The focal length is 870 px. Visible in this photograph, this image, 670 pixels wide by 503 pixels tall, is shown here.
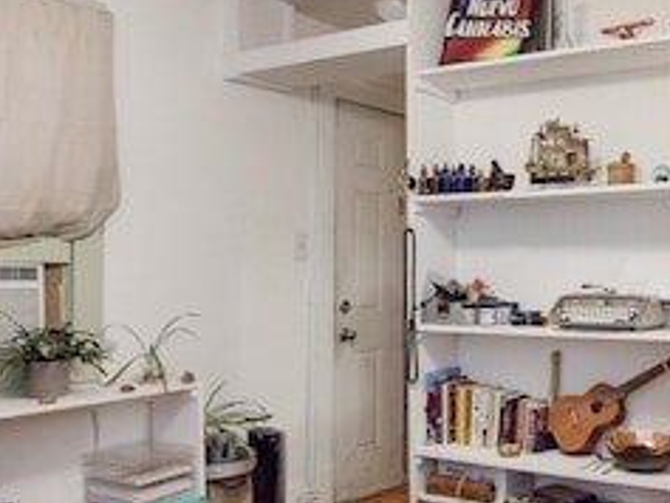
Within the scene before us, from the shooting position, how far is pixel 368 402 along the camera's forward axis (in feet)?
14.9

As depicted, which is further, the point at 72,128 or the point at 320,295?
the point at 320,295

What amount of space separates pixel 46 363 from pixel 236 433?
97 centimetres

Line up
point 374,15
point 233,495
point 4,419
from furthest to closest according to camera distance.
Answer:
1. point 374,15
2. point 233,495
3. point 4,419

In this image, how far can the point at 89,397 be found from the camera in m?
2.89

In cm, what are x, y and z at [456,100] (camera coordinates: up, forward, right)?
(61, 351, 50)

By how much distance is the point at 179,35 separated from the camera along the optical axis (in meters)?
3.61

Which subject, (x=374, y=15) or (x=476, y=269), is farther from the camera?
(x=374, y=15)

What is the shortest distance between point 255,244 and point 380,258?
953mm

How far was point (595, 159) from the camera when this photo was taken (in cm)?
319

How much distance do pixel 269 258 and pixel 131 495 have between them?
136cm

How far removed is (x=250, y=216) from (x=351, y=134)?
85cm

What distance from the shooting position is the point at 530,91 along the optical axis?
11.0 ft

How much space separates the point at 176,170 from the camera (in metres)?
3.57

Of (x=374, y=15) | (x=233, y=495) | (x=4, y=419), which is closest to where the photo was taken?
(x=4, y=419)

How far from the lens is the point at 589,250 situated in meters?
3.21

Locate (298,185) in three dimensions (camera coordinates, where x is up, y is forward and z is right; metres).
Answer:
(0.31, 4.15, -0.17)

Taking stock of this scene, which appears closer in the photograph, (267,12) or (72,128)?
(72,128)

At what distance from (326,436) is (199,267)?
115 cm

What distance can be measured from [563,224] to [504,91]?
0.58 m

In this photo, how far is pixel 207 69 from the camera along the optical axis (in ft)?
12.2

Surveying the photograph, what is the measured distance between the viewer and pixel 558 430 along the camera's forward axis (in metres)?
3.11

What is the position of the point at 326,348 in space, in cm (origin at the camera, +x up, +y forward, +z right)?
(-48, 425, -4)
